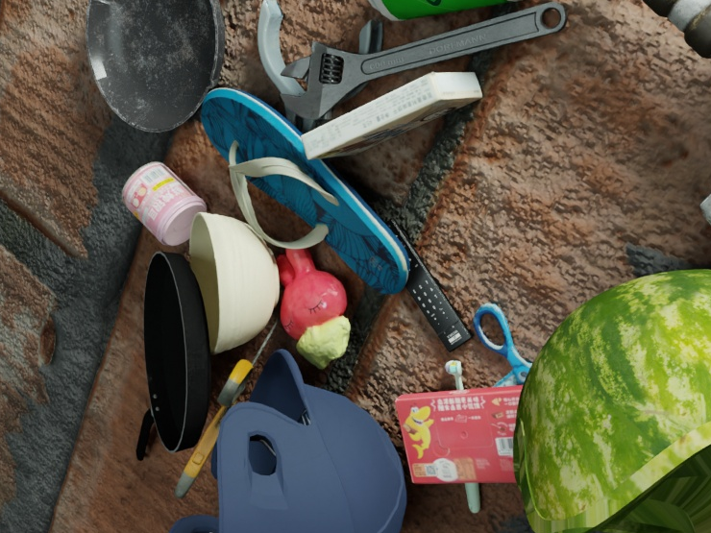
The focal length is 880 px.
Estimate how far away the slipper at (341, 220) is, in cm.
87.4
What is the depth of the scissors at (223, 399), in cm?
90.5
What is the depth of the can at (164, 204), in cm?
100.0
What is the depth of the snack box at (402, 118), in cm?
79.7
